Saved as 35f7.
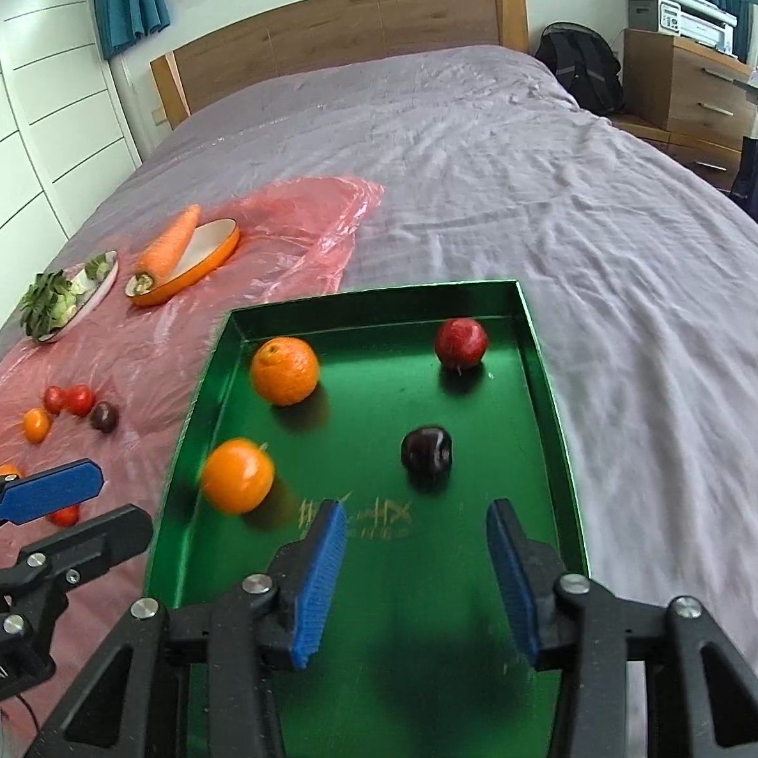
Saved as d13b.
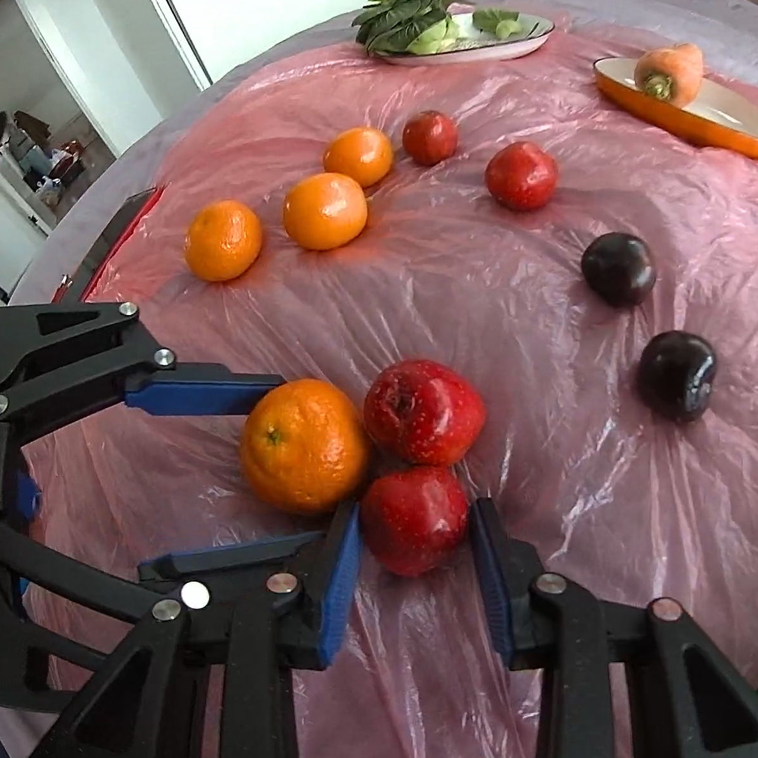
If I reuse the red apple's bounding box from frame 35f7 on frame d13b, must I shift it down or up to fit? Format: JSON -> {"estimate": "down"}
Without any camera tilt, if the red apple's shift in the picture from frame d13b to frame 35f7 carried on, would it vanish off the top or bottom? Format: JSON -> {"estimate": "top"}
